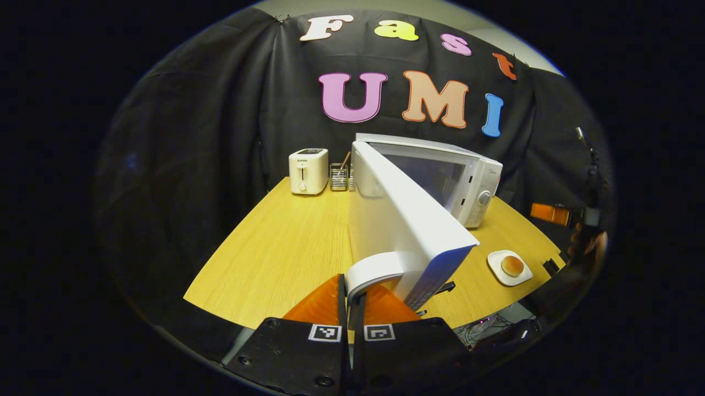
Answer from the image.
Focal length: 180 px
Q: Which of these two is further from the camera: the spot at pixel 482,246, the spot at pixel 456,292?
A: The spot at pixel 482,246.
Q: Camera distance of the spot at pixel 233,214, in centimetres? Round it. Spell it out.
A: Sixty-four centimetres.
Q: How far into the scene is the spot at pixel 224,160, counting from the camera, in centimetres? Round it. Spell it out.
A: Fifty-five centimetres.
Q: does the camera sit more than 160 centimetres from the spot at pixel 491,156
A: No.
